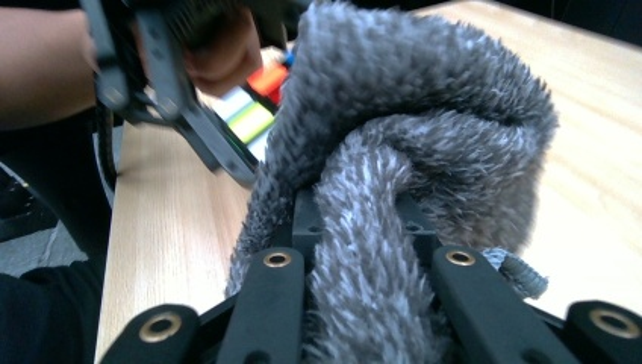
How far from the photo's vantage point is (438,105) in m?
0.091

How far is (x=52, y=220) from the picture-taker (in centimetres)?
124.7

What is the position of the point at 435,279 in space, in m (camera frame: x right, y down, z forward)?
(0.024, 0.021, 0.069)

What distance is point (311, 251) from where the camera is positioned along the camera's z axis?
0.076 meters

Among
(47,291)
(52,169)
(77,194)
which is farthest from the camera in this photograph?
(77,194)

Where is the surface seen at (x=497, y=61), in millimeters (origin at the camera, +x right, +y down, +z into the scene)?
(47, -32, 88)

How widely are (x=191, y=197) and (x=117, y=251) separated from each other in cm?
6.8

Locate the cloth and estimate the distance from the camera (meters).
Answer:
[423, 129], 0.088 meters

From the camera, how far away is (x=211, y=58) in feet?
0.600

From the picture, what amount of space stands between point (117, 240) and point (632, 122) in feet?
1.503

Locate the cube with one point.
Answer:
(253, 97)

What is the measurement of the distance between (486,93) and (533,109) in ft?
0.056

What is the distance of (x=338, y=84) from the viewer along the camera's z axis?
8.2 cm

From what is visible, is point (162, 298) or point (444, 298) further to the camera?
point (162, 298)

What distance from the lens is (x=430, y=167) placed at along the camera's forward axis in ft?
0.309

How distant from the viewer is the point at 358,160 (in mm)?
84

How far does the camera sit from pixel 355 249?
6.9 centimetres

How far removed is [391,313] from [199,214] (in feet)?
0.781
